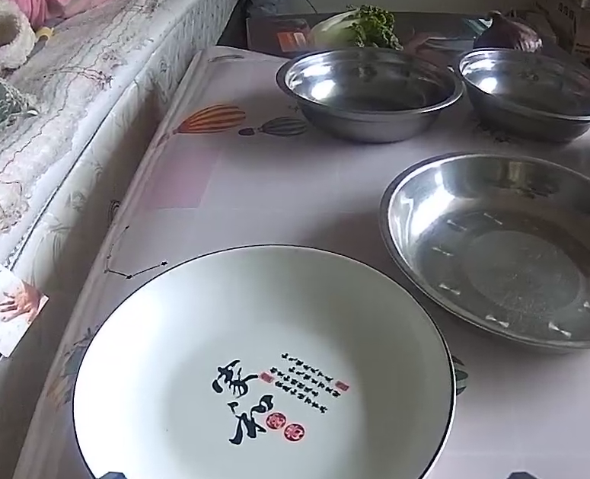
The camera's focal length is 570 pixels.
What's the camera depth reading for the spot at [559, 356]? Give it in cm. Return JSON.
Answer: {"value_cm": 30.2}
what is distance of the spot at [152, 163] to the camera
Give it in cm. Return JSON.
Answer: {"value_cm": 50.3}
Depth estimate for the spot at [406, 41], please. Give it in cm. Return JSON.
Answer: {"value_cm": 88.0}
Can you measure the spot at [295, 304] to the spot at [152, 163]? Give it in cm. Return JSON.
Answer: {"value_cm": 24.8}
